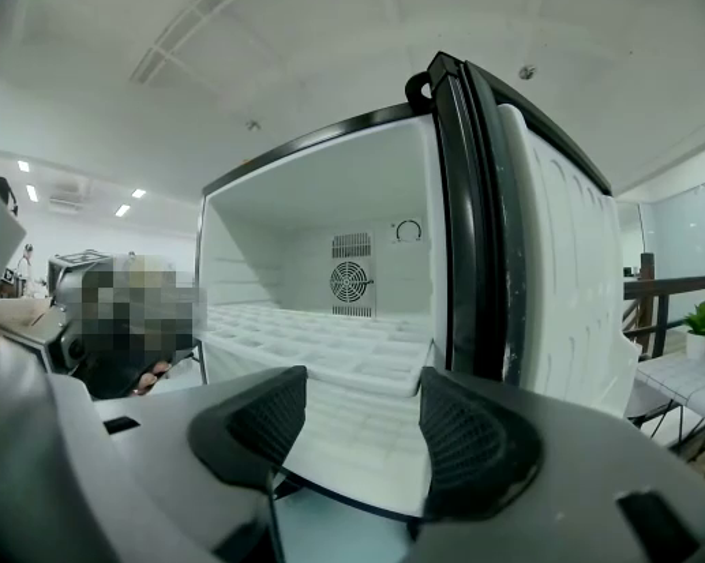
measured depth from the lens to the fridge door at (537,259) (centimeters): 9.4
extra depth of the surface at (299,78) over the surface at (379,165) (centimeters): 129.6
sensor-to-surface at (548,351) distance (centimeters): 9.6
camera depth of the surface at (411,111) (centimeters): 14.9
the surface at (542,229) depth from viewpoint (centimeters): 9.2
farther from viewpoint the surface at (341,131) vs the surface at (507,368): surface at (341,131)
